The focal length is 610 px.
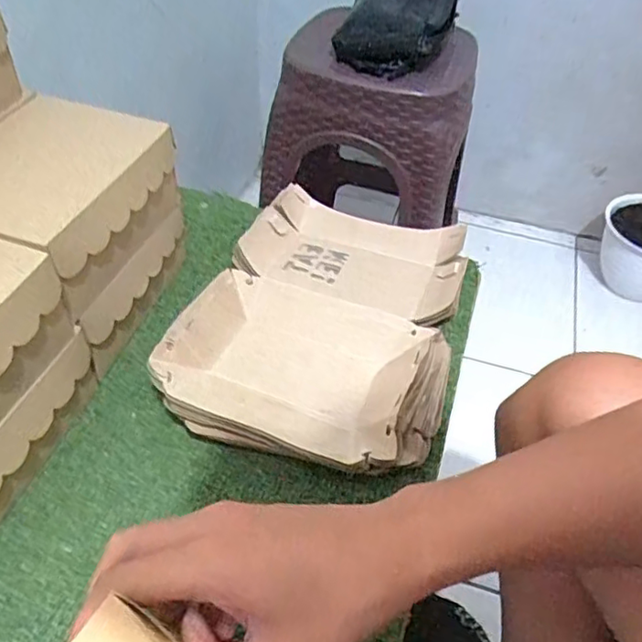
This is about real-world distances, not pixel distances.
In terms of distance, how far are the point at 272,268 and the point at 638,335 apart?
3.256 feet

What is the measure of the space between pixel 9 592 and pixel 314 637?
8.99 inches

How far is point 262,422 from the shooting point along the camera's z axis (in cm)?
43.2

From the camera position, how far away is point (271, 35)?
1308 mm

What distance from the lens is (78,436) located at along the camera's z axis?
18.50 inches

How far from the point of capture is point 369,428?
43.3 cm

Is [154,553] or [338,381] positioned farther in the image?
[338,381]

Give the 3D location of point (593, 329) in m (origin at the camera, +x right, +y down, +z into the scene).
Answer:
(0.571, 0.018, 1.284)

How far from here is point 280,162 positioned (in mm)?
1017

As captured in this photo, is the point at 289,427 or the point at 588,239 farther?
the point at 588,239

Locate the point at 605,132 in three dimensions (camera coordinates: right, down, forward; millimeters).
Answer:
(559, -371, 1205)

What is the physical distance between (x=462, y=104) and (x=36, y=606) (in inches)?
32.15

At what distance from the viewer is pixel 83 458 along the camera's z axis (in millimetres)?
460

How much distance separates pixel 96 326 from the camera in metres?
0.467

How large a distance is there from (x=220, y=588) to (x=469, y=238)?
1206 mm

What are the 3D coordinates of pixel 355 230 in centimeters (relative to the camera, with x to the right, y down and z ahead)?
(3.5, -9.1, 62.0)

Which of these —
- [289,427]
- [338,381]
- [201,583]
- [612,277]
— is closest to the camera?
[201,583]

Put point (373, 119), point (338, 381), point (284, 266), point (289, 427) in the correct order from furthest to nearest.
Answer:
point (373, 119)
point (284, 266)
point (338, 381)
point (289, 427)

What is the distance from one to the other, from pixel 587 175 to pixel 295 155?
694 millimetres

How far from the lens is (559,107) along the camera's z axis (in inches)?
44.70

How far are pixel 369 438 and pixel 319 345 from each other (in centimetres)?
11.1

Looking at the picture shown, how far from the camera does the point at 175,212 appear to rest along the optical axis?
0.557 meters

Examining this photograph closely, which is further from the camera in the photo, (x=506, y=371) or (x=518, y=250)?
(x=518, y=250)
